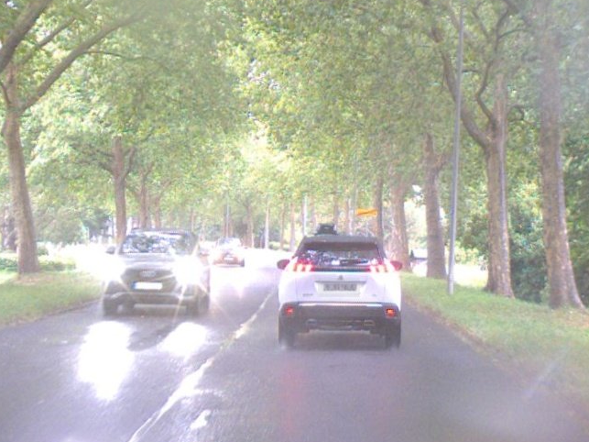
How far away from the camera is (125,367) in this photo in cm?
1679

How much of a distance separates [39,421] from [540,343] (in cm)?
830

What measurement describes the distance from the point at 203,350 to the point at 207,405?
6174 mm

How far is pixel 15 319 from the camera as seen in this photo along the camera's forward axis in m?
24.8

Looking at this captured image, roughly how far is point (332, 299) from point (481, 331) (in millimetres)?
4096

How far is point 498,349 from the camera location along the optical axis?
1996cm

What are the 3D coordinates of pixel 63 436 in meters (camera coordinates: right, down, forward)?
(-1.73, 1.54, 11.24)

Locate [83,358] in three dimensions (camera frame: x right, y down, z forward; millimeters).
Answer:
(-2499, 1559, 17865)

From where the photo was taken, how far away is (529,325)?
75.2 ft

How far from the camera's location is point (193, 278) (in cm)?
2961

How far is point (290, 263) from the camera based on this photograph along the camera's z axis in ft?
67.8

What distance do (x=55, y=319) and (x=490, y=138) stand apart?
19.1 metres

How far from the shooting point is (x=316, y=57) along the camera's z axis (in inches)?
2091

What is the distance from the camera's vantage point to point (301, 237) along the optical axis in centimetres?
2034

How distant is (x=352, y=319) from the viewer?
66.2 ft

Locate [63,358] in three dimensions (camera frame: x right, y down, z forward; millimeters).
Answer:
(-2710, 1542, 17651)

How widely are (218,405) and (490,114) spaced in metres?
29.7

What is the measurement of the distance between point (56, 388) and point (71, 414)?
1.80 metres
